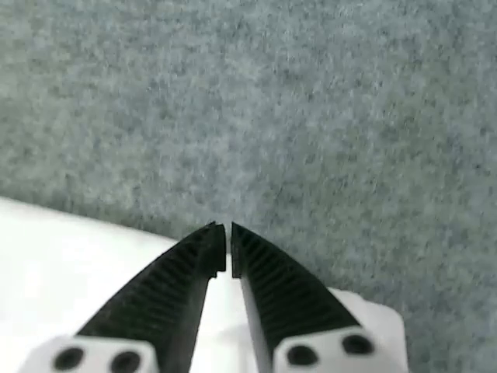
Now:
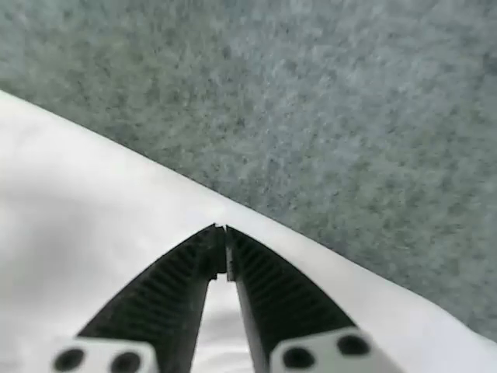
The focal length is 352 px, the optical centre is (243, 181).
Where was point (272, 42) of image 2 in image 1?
[34, 77]
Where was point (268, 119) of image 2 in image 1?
[53, 139]
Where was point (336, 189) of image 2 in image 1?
[138, 180]
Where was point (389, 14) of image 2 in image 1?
[122, 26]
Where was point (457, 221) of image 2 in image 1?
[258, 173]
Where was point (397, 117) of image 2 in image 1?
[165, 102]
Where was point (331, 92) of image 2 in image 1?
[98, 100]
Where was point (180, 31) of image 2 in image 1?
out of view
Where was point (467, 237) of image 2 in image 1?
[275, 184]
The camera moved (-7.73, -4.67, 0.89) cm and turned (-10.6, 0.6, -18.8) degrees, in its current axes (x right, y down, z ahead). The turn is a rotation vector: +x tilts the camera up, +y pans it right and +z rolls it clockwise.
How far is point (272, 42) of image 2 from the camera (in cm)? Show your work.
In image 1: (34, 77)
Lens distortion: small
Without the rotation = (34, 77) rotated by (10.6, -0.6, 18.8) degrees = (69, -70)
Parallax in x = 69 − 272 = -203 px
Pixels from centre = 69 − 243 = -174 px
Depth = (focal length × move right − pixels from centre × move ahead) ÷ parallax = (352 × (-7.73) − (-174) × 0.89) ÷ (-203) = (-2720.96 − (-154.86)) ÷ (-203) = -2566.1 ÷ (-203) = 12.6 cm
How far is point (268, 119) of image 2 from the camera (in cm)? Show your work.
In image 1: (53, 139)
Lens distortion: small
Without the rotation = (53, 139) rotated by (10.6, -0.6, 18.8) degrees = (73, 7)
Parallax in x = 73 − 268 = -195 px
Pixels from centre = 73 − 243 = -170 px
Depth = (focal length × move right − pixels from centre × move ahead) ÷ parallax = (352 × (-7.73) − (-170) × 0.89) ÷ (-195) = (-2720.96 − (-151.3)) ÷ (-195) = -2569.66 ÷ (-195) = 13.2 cm
